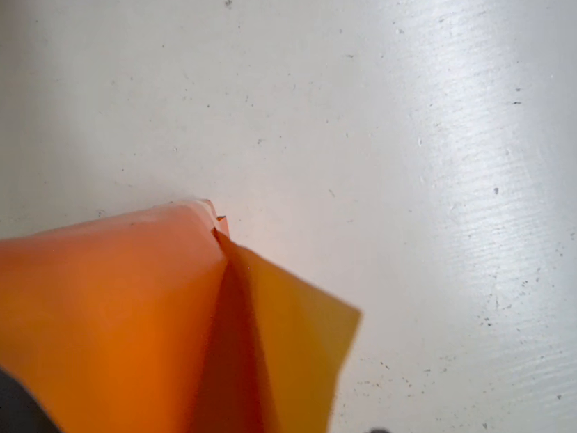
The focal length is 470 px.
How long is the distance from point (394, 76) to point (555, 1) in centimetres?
9.6

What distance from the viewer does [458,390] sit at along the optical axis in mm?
277

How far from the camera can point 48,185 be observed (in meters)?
0.259

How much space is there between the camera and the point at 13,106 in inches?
10.01

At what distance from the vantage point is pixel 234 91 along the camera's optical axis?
0.258 m

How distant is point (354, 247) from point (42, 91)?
19.5cm

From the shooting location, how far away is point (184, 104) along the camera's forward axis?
0.258m

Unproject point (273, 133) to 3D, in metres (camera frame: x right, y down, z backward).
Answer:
(-0.009, -0.044, -0.261)

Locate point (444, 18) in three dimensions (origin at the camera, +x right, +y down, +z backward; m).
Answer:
(0.086, -0.103, -0.259)

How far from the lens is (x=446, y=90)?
263 millimetres

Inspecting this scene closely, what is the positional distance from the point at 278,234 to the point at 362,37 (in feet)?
0.371

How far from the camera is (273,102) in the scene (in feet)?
0.851

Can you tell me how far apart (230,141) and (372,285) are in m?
0.111

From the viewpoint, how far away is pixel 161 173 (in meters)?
0.261

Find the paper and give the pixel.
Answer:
[96,333]
